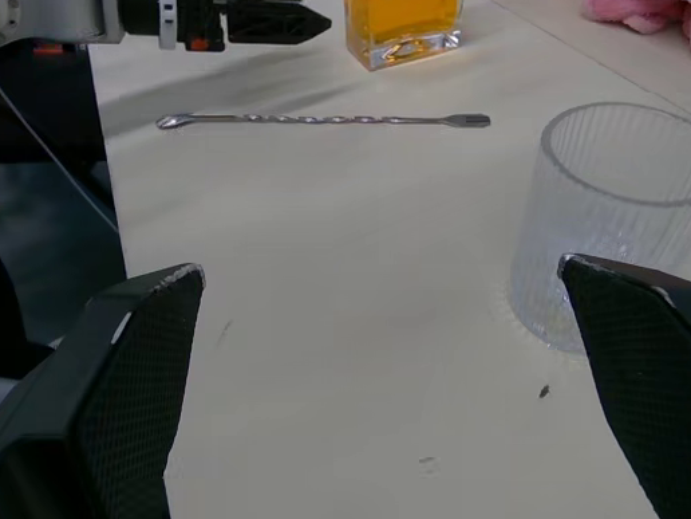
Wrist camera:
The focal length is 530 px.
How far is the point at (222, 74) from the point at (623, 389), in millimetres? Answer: 432
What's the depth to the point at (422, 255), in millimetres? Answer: 298
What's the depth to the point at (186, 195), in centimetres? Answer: 34
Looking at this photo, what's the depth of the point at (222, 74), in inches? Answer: 18
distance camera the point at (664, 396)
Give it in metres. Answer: 0.07
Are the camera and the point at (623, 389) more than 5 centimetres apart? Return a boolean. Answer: True
